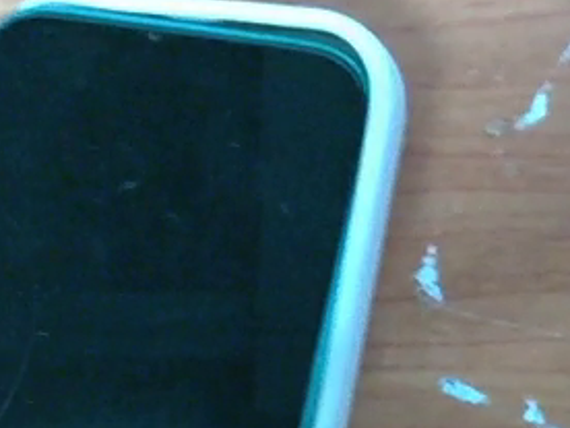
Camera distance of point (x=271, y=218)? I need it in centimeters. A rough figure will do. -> 12 centimeters
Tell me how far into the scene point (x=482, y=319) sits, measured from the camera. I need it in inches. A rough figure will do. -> 5 inches
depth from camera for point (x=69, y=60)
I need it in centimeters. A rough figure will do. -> 14 centimeters
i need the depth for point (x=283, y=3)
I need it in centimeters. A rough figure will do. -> 14 centimeters
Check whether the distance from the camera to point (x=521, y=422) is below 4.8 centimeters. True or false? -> false
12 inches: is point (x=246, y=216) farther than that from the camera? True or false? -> false
